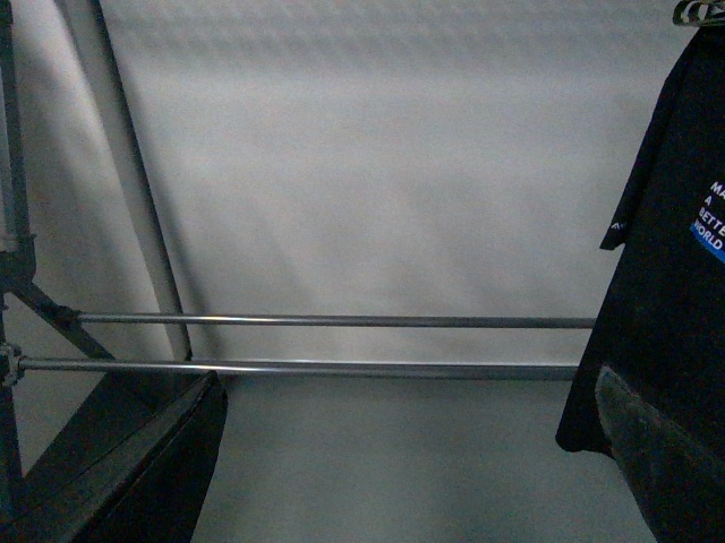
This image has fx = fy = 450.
- Pixel (687, 215) or pixel (654, 465): which one is nearer the camera?
- Pixel (654, 465).
- need distance pixel (196, 494) to pixel (687, 215)
Give it in centimetres. Roughly is fine. Write numbers in words.
- Seventy-one centimetres.
- I want to know how far pixel (654, 465) is from pixel (192, 471). Give it in centimetres. Roughly is fine. Write numbers in words.
- Nine centimetres.
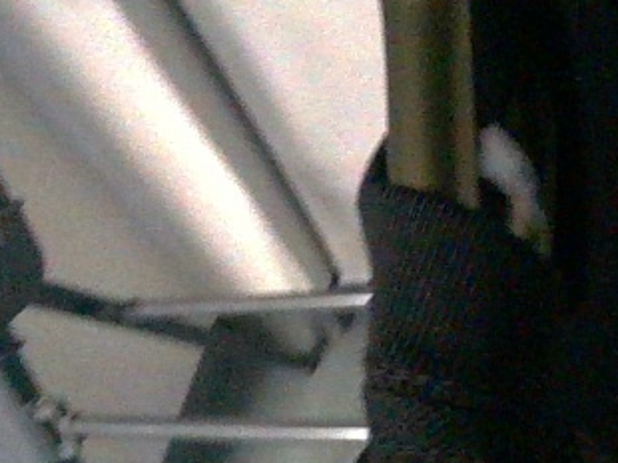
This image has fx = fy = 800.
- Pixel (72, 428) or pixel (469, 418): which one is nearer the camera?
- Pixel (469, 418).
- need distance pixel (495, 452) to pixel (72, 428)
Give it in centimetres. Roughly is fine. Write numbers in words.
- Ninety-five centimetres.
- I want to know how far pixel (437, 94) is from pixel (469, 418). Give it in centimetres. Roughly is fine. Write numbers in words.
- Three centimetres.
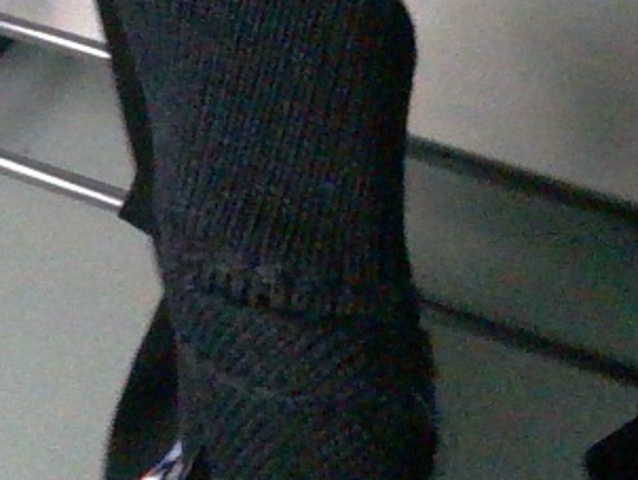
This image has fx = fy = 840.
- need distance pixel (313, 379) to pixel (244, 9)
Give it in centimetres. Roughly is fine. Write numbers in words.
- Three centimetres.
- I want to know how far pixel (332, 32) is from pixel (284, 459). Give it in centimetres. Roughly is fine. Write numbers in words.
- Three centimetres.
